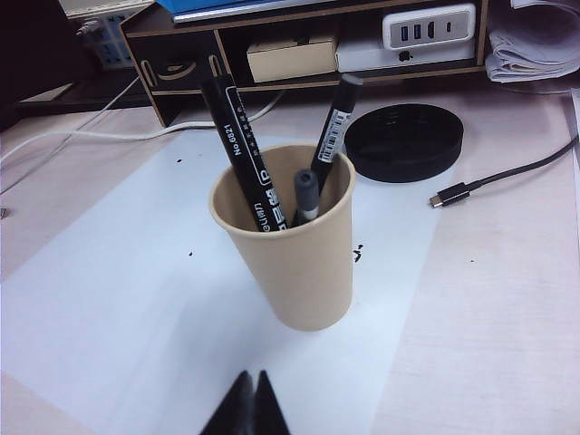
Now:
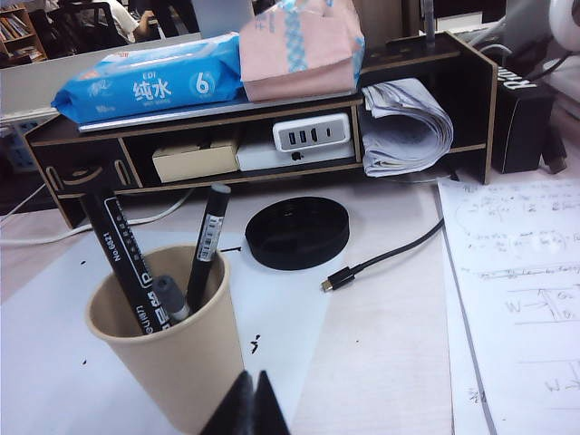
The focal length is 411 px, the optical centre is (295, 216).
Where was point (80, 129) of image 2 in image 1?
[174, 19]
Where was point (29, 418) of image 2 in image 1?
[143, 300]
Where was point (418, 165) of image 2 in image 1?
[557, 70]
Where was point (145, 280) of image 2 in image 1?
[264, 177]
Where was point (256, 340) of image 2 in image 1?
[358, 249]
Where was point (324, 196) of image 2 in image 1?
[433, 104]
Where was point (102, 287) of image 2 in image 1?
[223, 179]
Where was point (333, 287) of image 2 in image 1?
[444, 203]
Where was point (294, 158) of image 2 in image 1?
[401, 58]
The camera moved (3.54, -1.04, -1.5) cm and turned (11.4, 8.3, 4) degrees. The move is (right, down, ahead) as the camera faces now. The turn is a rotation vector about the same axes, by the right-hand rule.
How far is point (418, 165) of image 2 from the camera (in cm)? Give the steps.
In image 1: (557, 70)
Lens distortion: small
Without the rotation = (557, 70) rotated by (-11.4, -8.3, -4) degrees = (463, 151)
Disparity in x = 463 − 418 = 45 px
Pixels from centre = 463 − 295 = 168 px
Depth = (focal length × move right − pixels from centre × move ahead) / disparity = (411 × 3.54 − 168 × (-1.5)) / 45 = (1454.94 − (-252)) / 45 = 1706.94 / 45 = 37.9 cm
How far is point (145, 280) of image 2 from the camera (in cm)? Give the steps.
In image 1: (264, 177)
Lens distortion: small
Without the rotation = (264, 177) rotated by (-11.4, -8.3, -4) degrees = (203, 264)
Disparity in x = 203 − 145 = 58 px
Pixels from centre = 203 − 295 = -92 px
Depth = (focal length × move right − pixels from centre × move ahead) / disparity = (411 × 3.54 − (-92) × (-1.5)) / 58 = (1454.94 − 138) / 58 = 1316.94 / 58 = 22.7 cm
